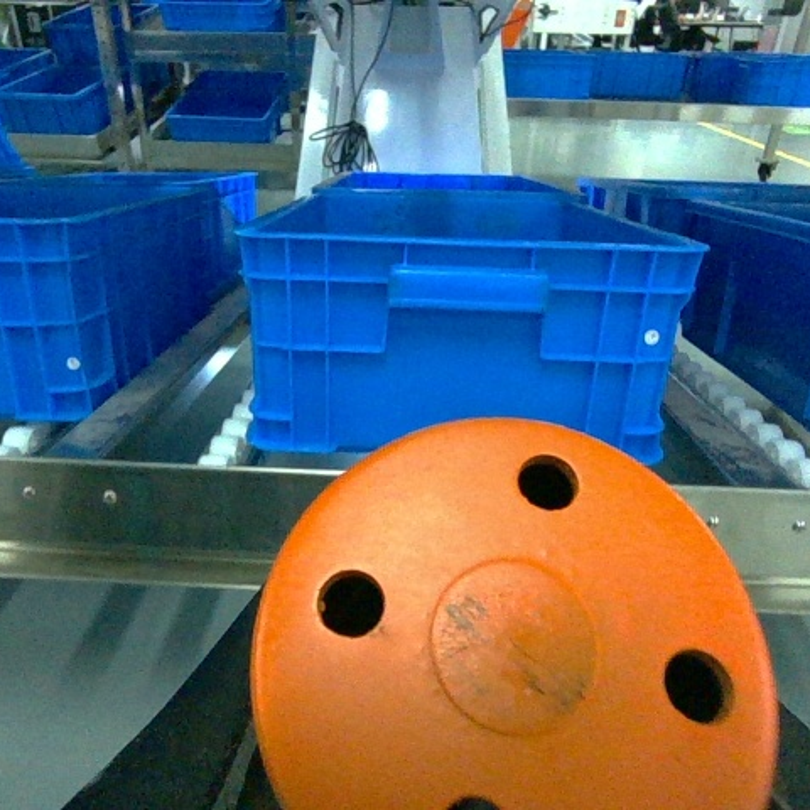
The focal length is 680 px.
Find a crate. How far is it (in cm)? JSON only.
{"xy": [451, 323], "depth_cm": 46.1}
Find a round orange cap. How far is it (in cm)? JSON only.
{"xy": [510, 633], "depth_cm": 7.1}
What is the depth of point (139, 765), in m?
0.068
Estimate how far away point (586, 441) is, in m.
0.080
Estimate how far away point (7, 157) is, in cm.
122.4
